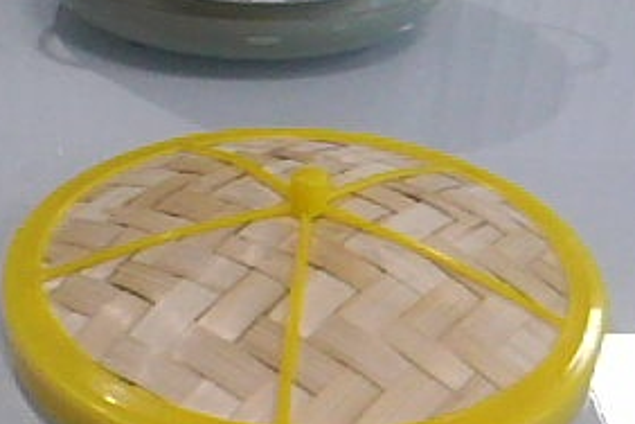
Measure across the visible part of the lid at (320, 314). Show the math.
Actual size ≈ 20.9 cm
Opposite edges: (9, 333), (604, 298)
Size in pixels = √((604 − 9)² + (333 − 298)²) = 596 px
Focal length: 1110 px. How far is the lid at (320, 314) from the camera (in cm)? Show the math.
Depth = focal length × actual size ÷ size in pixels = 1110 × 20.9 ÷ 596 = 38.9 cm
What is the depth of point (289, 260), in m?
0.38
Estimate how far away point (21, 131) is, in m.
0.53
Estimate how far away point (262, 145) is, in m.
0.47
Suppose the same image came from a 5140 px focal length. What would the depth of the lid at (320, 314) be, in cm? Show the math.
Depth = focal length × actual size ÷ size in pixels = 5140 × 20.9 ÷ 596 = 180.2 cm
